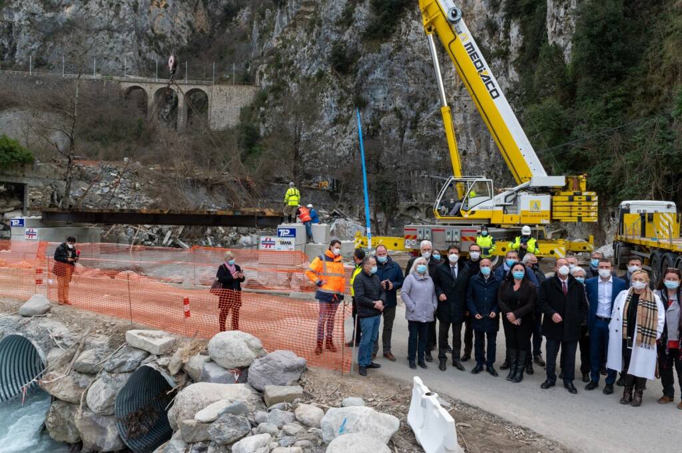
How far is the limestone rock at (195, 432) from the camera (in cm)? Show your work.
Endpoints: (178, 430), (208, 430)
Actual span: about 33.2 cm
Span in pixels = 208 - 178 = 30 px
Focal length: about 450 px
Distance = focal length * actual span / span in pixels = 450 * 33.2 / 30 = 498.0 cm
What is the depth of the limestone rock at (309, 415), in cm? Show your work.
Endpoints: (294, 415), (324, 415)
Actual span: about 32.5 cm
Span in pixels = 324 - 294 = 30 px
Distance = focal length * actual span / span in pixels = 450 * 32.5 / 30 = 487.5 cm
